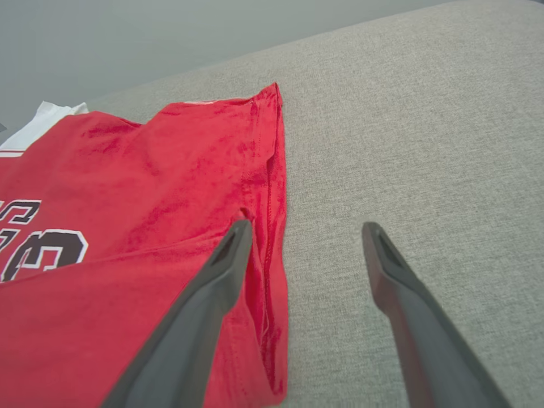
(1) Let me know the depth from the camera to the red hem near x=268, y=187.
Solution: ~19.5 cm
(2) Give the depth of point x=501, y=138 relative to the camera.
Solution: ~17.3 cm
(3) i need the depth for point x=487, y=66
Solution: ~21.8 cm
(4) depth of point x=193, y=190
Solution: ~21.4 cm
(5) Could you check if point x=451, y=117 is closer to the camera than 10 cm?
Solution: no
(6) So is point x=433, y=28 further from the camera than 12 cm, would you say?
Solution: yes
